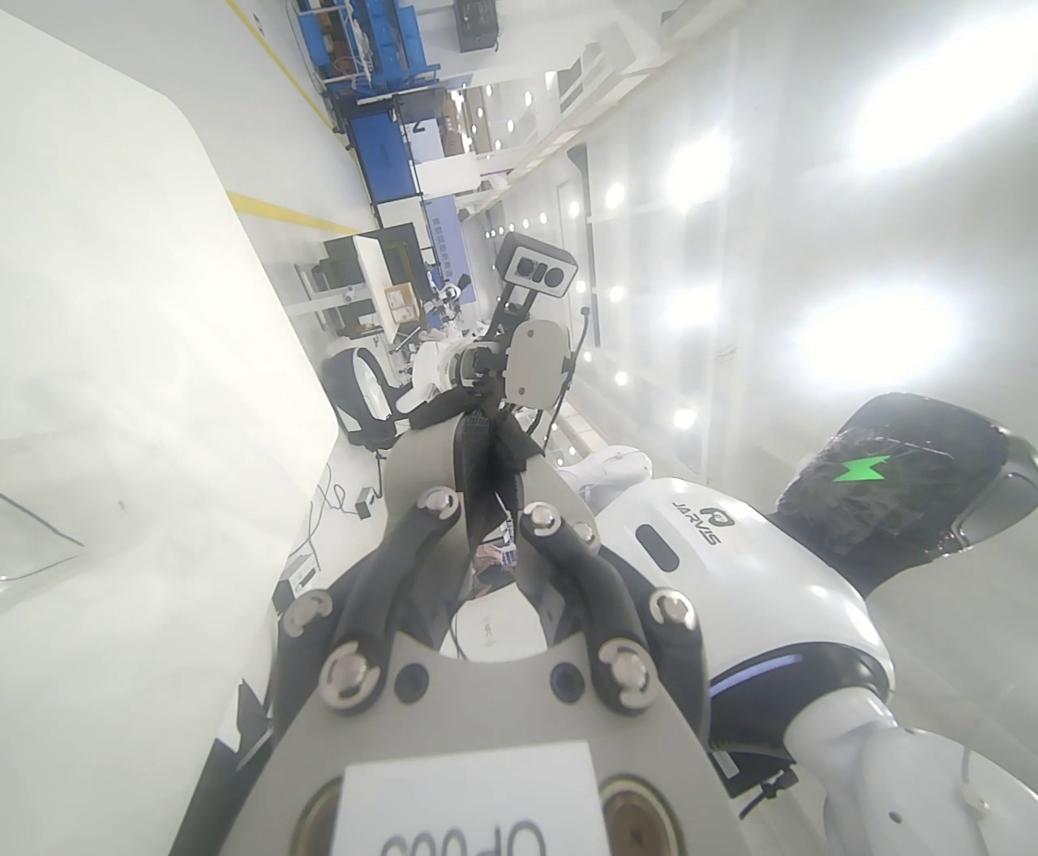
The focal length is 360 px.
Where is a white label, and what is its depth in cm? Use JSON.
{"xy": [478, 789], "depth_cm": 4.7}
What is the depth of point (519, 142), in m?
6.295
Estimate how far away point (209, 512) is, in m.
0.401
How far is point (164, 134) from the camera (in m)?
0.508
